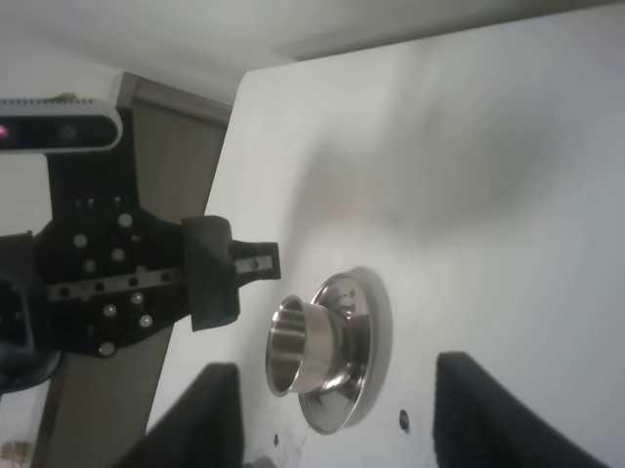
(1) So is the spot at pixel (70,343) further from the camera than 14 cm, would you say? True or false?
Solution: True.
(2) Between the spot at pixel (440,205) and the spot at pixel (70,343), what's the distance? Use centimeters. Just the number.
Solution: 19.1
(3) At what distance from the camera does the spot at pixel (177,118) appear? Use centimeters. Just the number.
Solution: 89.0
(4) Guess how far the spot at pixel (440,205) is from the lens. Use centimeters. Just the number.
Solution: 31.5
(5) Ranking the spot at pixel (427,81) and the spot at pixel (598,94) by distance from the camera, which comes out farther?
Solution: spot at pixel (427,81)
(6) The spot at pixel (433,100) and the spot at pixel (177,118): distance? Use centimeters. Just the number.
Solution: 61.7
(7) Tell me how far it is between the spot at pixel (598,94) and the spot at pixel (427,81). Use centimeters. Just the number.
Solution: 13.2
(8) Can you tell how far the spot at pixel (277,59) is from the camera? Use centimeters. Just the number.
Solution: 62.9
